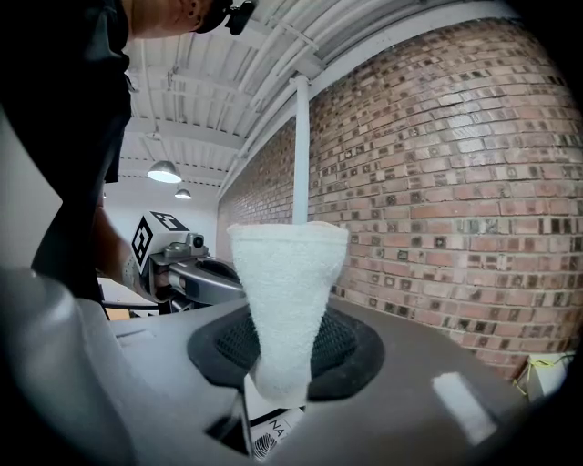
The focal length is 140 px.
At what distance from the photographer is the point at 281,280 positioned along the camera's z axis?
0.214 ft

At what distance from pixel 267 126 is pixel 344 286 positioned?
6.641 feet

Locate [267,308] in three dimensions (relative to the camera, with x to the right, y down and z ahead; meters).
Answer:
(-0.013, 0.042, 0.067)

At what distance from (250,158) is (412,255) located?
2415 mm

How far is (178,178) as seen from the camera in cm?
155.6

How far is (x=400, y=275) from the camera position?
0.479 metres

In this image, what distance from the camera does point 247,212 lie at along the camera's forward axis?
6.664 ft

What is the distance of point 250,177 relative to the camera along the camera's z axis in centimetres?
201.4

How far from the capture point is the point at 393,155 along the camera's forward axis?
0.512 m

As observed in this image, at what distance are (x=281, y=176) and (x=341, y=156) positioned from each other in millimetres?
672

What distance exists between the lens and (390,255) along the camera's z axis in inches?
20.66

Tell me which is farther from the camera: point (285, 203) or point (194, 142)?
point (194, 142)

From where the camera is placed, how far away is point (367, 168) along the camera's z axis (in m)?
0.623

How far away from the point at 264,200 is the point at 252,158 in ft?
3.263

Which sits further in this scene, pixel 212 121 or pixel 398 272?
pixel 212 121

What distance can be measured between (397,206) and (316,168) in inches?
23.76

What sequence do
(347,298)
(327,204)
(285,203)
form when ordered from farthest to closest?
(285,203) → (327,204) → (347,298)

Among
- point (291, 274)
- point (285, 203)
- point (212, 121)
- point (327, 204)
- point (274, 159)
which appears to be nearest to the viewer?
point (291, 274)

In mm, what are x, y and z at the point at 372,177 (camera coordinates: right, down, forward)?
(406, -267, 606)

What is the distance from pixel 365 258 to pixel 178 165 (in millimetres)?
4371

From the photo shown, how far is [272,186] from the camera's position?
1.431m

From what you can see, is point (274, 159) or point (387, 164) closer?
point (387, 164)

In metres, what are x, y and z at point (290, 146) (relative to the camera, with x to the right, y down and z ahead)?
(-0.010, -0.810, 1.201)
